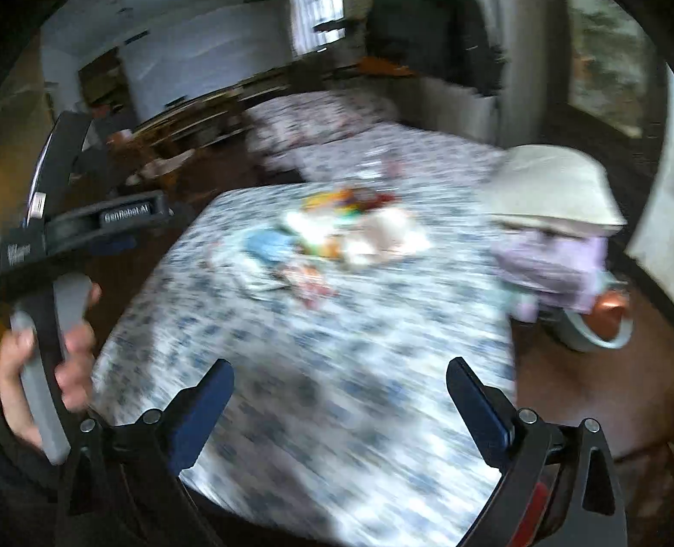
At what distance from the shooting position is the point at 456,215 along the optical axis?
35.4cm

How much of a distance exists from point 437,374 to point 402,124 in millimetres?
1951

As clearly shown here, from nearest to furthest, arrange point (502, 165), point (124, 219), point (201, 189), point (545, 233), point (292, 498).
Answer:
point (124, 219) → point (292, 498) → point (545, 233) → point (502, 165) → point (201, 189)

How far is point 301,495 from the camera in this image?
0.146 m

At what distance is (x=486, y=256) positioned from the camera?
0.291 meters

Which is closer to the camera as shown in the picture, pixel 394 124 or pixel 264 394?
pixel 264 394

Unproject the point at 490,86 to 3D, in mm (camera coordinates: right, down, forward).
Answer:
(654, -824, 790)

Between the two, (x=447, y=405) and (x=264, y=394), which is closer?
(x=447, y=405)

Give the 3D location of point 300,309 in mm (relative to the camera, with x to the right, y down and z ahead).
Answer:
(-38, 38, 273)

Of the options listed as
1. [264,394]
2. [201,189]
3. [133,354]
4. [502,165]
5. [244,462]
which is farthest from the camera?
[201,189]

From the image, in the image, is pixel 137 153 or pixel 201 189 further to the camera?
pixel 201 189

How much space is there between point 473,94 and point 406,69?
43.8cm

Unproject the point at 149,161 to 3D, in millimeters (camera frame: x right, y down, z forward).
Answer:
(-1008, -618, 1077)

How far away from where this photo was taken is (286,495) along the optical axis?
0.482 ft

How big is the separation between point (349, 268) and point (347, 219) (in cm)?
6.4

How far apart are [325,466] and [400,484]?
0.059m

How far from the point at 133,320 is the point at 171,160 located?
1.479 metres

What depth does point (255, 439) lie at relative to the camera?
0.600 feet

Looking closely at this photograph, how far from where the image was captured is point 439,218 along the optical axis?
1.162 ft

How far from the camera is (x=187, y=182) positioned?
1718 mm

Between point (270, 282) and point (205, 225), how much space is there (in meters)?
0.258

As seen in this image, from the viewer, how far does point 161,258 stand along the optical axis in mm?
1308

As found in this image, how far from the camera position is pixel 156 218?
13.1cm
